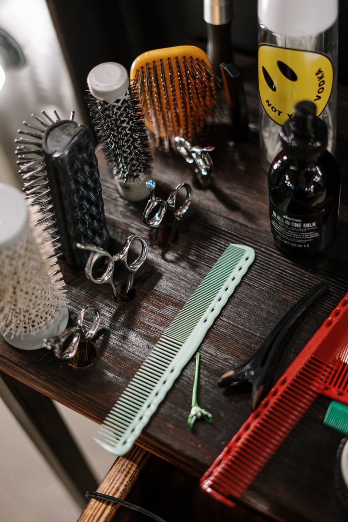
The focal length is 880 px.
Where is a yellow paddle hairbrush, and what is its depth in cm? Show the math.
Location: (175, 92)
Edges: (170, 47), (175, 148)
Span in pixels = √((175 - 170)² + (148 - 47)²) = 101 px
True span ≈ 8.5 cm
Distance from the camera = focal length · true span / span in pixels = 880 · 8.5 / 101 = 74.1 cm
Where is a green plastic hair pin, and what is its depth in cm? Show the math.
Location: (194, 403)
Edges: (192, 427), (197, 352)
Span in pixels = √((197 - 192)² + (427 - 352)²) = 75 px
True span ≈ 5.3 cm
Distance from the camera = focal length · true span / span in pixels = 880 · 5.3 / 75 = 62.2 cm
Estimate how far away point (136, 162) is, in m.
0.719
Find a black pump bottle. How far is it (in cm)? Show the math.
Location: (303, 185)
Edges: (302, 255), (305, 101)
Span in pixels = √((305 - 302)² + (255 - 101)²) = 154 px
True span ≈ 11.2 cm
Distance from the camera = focal length · true span / span in pixels = 880 · 11.2 / 154 = 64.0 cm
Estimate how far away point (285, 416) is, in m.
0.614
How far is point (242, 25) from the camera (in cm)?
83.5
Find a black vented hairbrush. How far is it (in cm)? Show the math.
Location: (63, 182)
Edges: (43, 110), (84, 266)
Span in pixels = √((84 - 43)² + (266 - 110)²) = 161 px
True span ≈ 12.2 cm
Distance from the camera = focal length · true span / span in pixels = 880 · 12.2 / 161 = 66.7 cm
